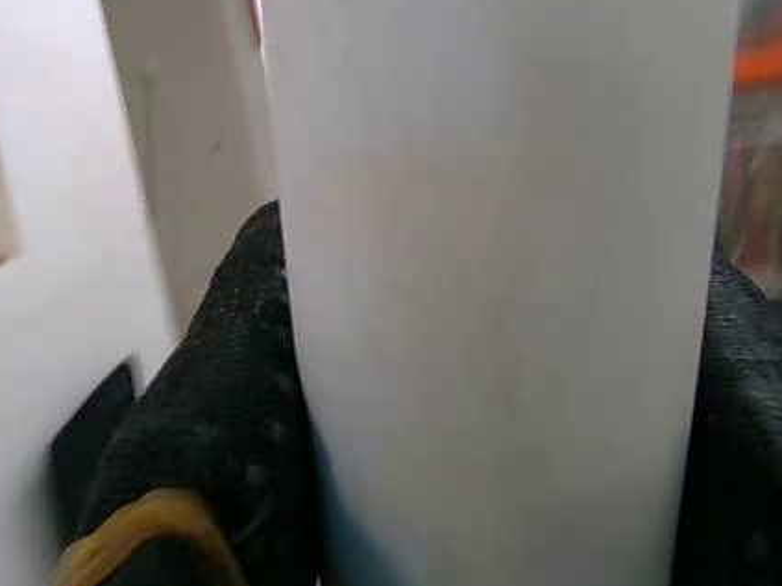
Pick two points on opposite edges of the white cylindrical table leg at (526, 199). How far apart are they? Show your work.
True size: about 3.4 cm
Endpoints: (281, 199), (716, 199)
Size in pixels = 716 - 281 = 435 px
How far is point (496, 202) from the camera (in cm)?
5.3
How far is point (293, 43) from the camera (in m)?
0.06
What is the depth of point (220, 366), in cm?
6.0
